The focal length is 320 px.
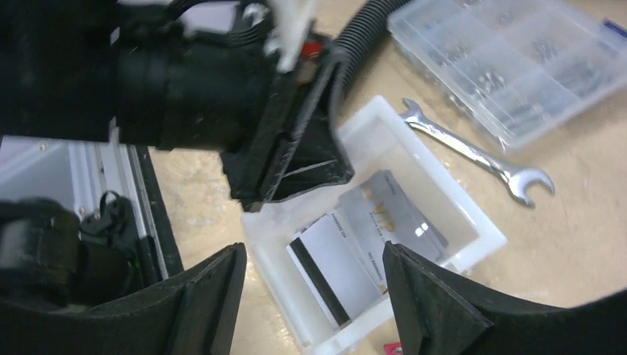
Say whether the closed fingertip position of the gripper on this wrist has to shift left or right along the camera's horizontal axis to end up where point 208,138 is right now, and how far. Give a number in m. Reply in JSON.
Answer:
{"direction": "left", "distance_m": 0.050}

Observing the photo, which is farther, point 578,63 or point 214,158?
point 214,158

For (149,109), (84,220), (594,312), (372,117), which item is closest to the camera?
(594,312)

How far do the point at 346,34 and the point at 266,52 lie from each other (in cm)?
25.6

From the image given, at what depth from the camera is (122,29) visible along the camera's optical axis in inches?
4.85

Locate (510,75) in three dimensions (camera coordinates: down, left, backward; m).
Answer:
(-0.097, -0.176, -0.292)

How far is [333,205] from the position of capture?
29.2 centimetres

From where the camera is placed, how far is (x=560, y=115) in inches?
10.52

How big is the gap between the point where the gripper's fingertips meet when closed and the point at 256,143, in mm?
62

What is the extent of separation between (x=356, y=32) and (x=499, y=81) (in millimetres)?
161

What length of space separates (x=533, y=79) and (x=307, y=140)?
228mm

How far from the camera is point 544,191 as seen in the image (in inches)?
11.13

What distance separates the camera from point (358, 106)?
0.38 m

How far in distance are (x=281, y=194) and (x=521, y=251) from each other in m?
0.21

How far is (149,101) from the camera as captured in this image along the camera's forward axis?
5.15 inches

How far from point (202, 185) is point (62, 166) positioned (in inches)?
10.09

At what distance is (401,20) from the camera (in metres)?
0.35

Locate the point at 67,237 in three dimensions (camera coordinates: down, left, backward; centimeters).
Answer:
(4.9, 22.1, -27.9)

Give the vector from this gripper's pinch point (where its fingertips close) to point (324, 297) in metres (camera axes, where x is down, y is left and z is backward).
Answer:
(0.065, -0.007, -0.130)

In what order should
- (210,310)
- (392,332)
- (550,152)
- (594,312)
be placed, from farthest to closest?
(550,152)
(392,332)
(210,310)
(594,312)

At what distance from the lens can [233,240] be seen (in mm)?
352

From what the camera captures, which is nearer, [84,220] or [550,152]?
[550,152]

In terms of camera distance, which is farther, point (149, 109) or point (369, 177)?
point (369, 177)

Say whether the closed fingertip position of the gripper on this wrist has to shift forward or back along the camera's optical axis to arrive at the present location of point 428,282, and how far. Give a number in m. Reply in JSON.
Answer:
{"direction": "back", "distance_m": 0.056}

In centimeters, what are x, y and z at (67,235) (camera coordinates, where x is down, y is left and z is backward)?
(4.8, 22.1, -27.9)

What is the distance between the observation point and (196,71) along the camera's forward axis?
13.6cm

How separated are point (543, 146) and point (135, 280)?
0.44 metres
